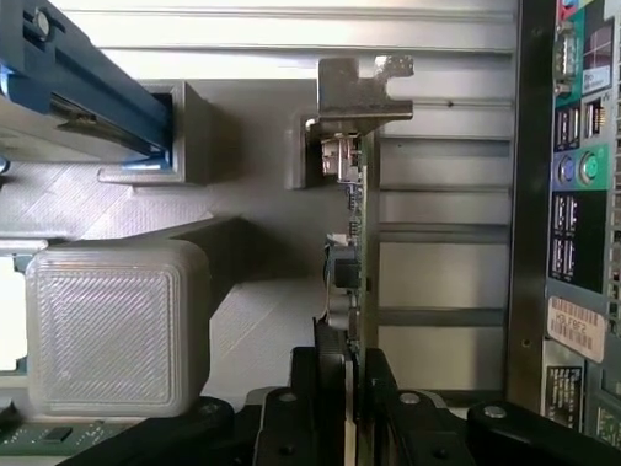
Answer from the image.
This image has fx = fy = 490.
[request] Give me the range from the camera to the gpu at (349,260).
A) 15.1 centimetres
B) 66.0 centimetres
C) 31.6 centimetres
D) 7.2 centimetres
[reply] A) 15.1 centimetres
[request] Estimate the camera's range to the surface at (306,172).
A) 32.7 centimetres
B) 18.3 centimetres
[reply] B) 18.3 centimetres
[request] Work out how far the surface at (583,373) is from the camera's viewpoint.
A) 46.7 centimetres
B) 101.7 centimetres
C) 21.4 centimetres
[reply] C) 21.4 centimetres
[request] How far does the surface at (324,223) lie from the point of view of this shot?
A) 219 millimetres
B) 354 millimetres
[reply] A) 219 millimetres
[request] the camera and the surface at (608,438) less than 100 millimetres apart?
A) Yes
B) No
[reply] B) No
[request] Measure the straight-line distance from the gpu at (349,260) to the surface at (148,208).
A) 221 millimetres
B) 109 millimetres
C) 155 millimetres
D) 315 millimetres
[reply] B) 109 millimetres
